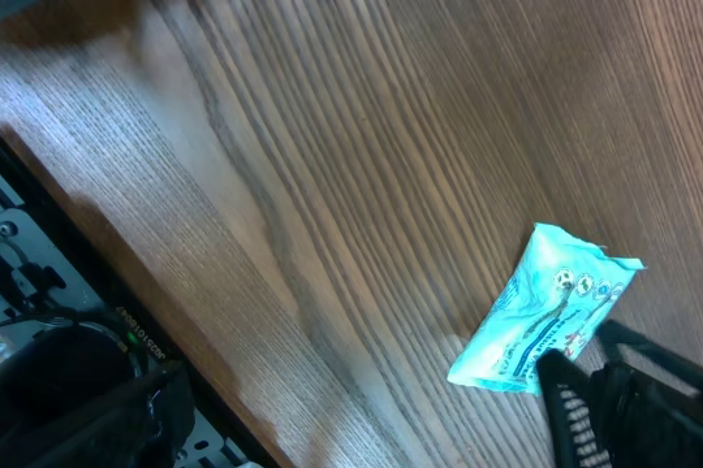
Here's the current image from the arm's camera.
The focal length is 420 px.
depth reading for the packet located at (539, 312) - 25cm
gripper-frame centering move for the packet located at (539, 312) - 9cm right; 8cm down
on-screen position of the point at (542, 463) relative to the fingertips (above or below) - below
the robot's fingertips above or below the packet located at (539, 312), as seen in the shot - below
